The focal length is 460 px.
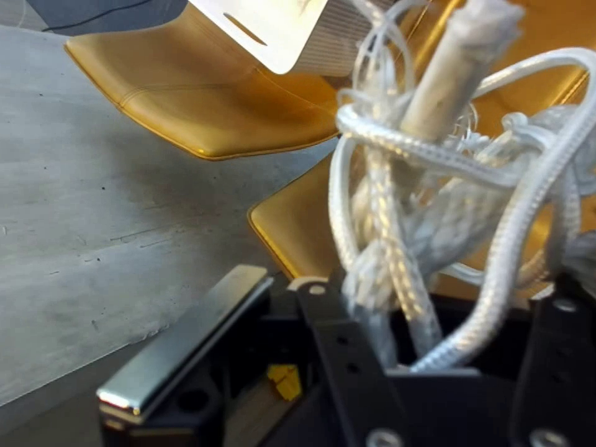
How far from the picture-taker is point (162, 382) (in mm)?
89

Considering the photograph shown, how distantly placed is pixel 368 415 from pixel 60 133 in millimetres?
808

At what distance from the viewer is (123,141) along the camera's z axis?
2.715 ft

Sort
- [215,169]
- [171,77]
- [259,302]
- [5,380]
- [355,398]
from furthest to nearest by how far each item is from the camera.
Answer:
[215,169], [171,77], [5,380], [259,302], [355,398]

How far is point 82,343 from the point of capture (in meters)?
0.52

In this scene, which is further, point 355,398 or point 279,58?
point 279,58

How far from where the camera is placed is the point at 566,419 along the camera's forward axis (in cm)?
7.6

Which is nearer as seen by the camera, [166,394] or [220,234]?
[166,394]

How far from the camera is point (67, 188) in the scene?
0.67m

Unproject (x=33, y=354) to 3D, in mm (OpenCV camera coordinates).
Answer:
(-283, 140, 474)

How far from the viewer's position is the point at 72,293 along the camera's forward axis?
0.55m

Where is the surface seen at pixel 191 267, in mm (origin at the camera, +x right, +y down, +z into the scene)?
(-166, 68, 703)

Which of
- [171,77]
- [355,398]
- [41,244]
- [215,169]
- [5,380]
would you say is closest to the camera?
[355,398]

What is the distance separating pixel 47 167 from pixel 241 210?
0.34m

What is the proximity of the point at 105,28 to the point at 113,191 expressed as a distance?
1.58 meters

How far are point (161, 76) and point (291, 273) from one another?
0.39 m

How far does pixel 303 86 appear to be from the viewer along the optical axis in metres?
0.75

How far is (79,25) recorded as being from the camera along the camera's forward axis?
80.84 inches

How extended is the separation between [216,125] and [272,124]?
0.09 m

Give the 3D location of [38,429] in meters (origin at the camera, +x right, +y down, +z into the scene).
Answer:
(-0.257, 0.204, 0.441)

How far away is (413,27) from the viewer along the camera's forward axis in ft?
2.16

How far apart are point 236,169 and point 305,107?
0.955ft

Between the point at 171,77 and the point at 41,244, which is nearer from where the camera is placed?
the point at 41,244
